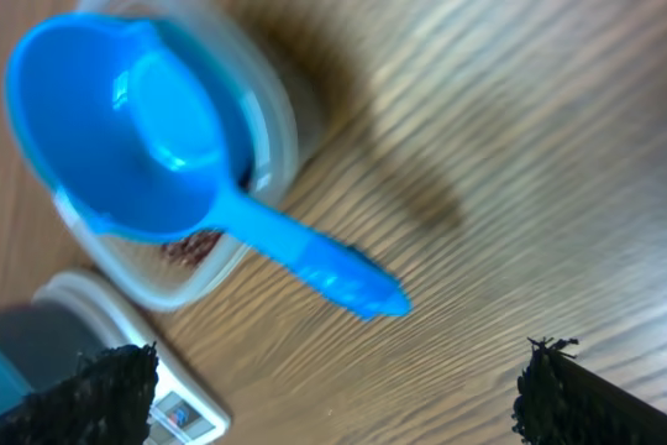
[INFO] the blue scoop at (134, 141) forward offset from the fingertips along the approach axis: 112 mm.
[INFO] lateral gap from the gripper to the blue scoop at (134, 141): Left: 99 mm.
[INFO] wrist image vertical delta from the tool axis to the blue scoop at (134, 141): Up: 28 mm.
